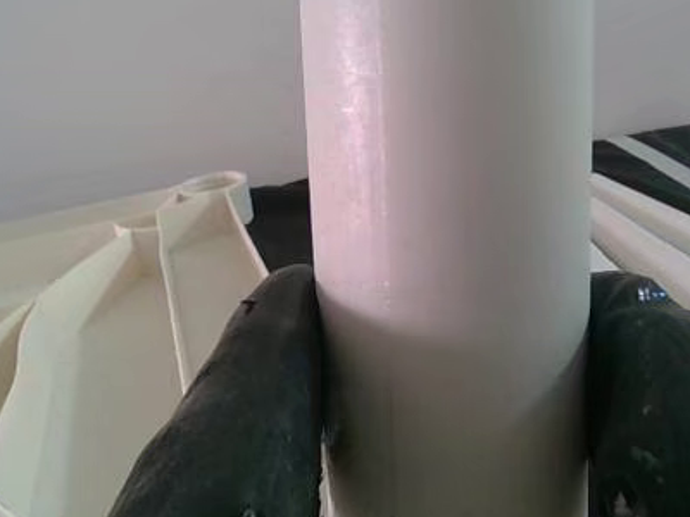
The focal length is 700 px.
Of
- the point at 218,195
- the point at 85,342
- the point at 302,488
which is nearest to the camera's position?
the point at 302,488

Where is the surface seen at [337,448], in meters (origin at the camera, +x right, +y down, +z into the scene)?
(-0.001, 0.023, 0.086)

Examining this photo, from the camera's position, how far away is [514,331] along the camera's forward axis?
0.243 ft

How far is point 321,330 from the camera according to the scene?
85 millimetres

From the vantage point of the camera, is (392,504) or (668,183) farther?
(668,183)

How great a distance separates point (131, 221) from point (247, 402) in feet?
1.47

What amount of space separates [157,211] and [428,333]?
1.459 ft

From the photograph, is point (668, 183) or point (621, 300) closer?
point (621, 300)

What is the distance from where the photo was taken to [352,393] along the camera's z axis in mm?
82

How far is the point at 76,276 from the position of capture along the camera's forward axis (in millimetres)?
409

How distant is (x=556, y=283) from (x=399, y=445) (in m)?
0.03

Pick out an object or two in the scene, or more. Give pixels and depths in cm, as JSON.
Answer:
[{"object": "leg", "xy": [442, 186], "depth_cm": 7.2}]

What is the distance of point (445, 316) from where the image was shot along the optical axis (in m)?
0.07

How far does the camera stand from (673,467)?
0.06 metres

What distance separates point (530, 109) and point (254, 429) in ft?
0.14

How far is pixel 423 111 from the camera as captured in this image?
0.233ft

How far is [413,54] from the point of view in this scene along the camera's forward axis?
0.07m

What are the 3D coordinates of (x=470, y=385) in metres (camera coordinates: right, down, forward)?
(0.014, 0.014, 0.075)
